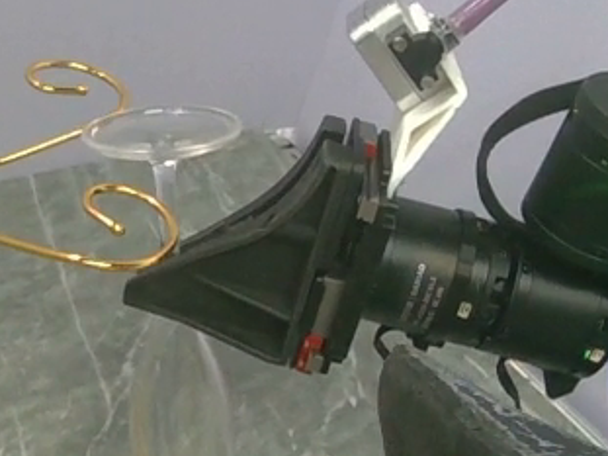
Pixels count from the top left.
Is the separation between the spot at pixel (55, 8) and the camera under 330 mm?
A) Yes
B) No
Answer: B
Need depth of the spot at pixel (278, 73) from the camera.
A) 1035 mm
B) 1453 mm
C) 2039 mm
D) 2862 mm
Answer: A
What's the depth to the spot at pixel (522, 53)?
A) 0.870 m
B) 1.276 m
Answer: A
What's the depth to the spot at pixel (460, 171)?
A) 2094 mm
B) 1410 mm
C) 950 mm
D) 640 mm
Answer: C
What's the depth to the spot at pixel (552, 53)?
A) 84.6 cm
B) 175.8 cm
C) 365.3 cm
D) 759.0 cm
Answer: A
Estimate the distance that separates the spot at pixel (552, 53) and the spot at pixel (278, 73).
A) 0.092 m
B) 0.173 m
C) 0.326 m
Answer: C
